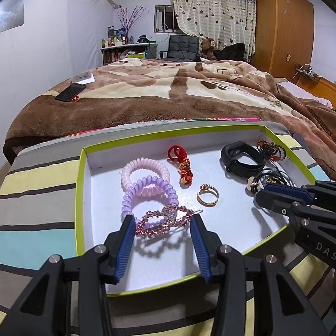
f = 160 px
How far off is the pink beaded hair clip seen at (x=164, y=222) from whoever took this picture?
In this image, the depth of the pink beaded hair clip seen at (x=164, y=222) is roughly 0.119 m.
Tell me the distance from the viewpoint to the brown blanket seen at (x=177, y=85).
Seen from the camera, the brown blanket seen at (x=177, y=85) lies at a depth of 0.645 m.
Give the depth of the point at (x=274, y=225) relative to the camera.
From the lens, the point at (x=274, y=225) is about 0.136 m away.
